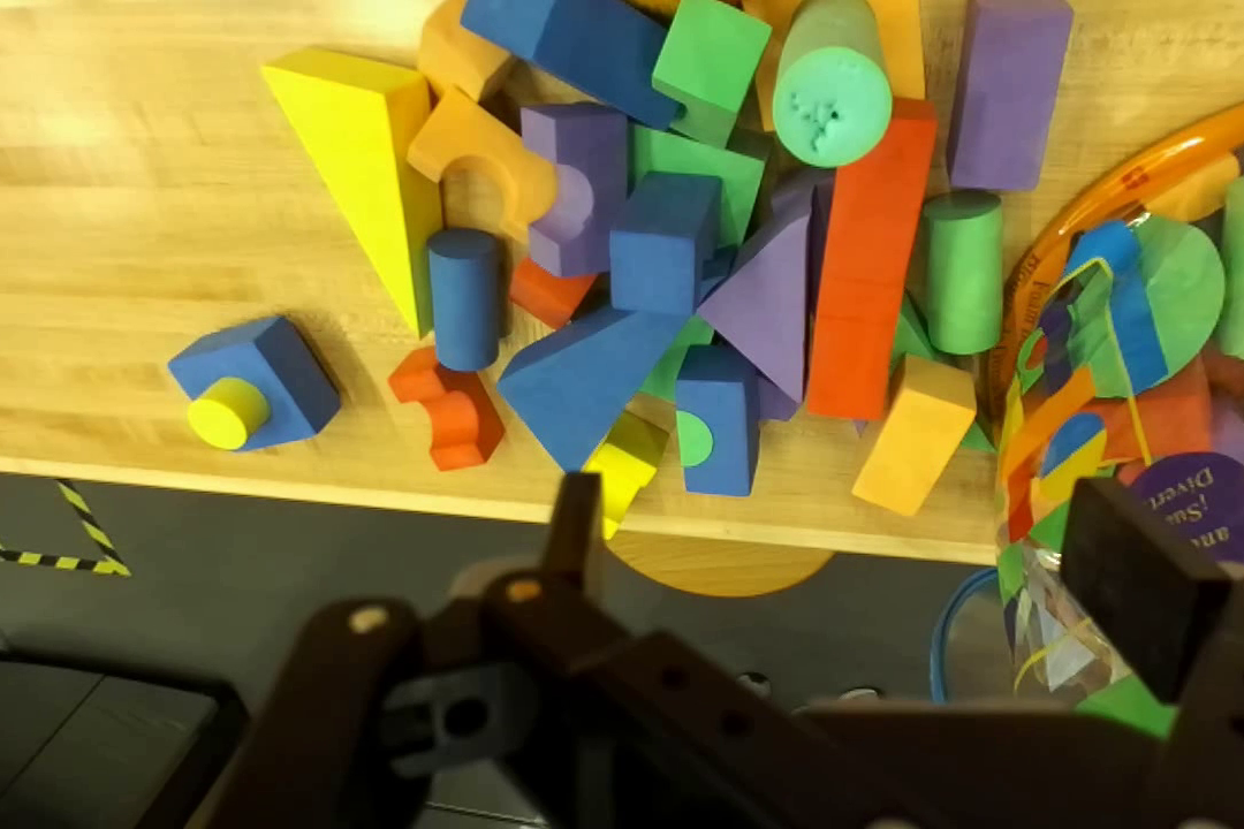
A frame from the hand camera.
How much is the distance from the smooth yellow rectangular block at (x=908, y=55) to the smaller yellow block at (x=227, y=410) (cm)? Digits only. 44.1
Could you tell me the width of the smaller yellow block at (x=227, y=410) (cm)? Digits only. 4.9
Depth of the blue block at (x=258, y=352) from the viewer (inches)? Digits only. 20.7
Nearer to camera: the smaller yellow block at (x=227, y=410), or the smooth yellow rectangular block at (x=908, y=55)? smooth yellow rectangular block
